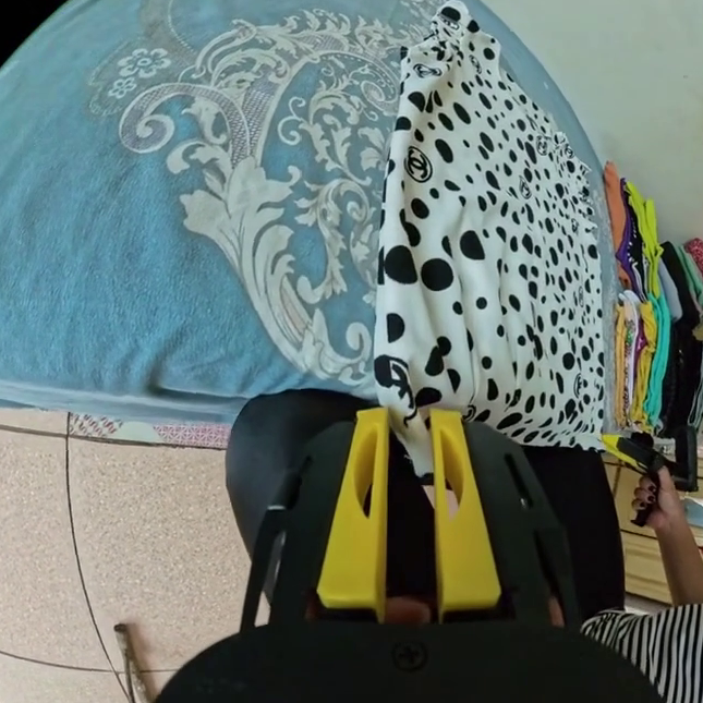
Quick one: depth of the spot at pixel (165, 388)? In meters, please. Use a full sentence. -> The distance from the camera to the spot at pixel (165, 388) is 0.178m.
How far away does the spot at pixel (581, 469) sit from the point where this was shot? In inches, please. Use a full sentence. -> Seen from the camera, the spot at pixel (581, 469) lies at a depth of 16.4in.
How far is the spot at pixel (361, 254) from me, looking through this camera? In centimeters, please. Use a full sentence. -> The spot at pixel (361, 254) appears at a camera distance of 21.3cm.
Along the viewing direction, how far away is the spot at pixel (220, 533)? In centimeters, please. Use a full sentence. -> The z-distance from the camera to the spot at pixel (220, 533) is 63.3cm.
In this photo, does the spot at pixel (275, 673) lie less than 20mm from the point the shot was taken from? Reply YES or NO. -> NO.
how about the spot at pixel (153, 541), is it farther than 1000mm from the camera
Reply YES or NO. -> NO.
